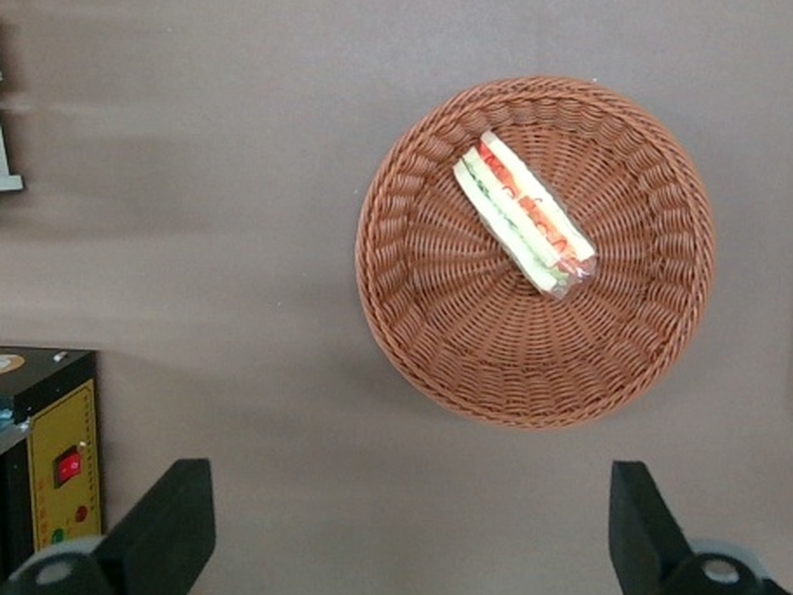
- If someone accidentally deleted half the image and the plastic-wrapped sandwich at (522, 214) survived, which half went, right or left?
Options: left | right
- left
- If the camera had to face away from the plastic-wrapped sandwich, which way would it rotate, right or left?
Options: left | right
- left
